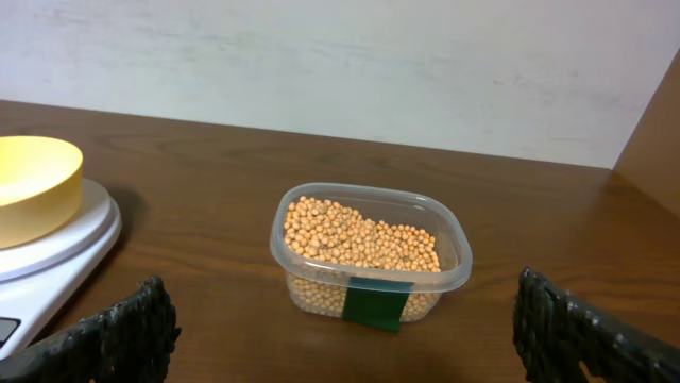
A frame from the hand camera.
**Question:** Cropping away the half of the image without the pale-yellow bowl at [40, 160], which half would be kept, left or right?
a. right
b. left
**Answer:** b

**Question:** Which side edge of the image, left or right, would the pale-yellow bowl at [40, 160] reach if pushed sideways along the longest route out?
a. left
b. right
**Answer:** b

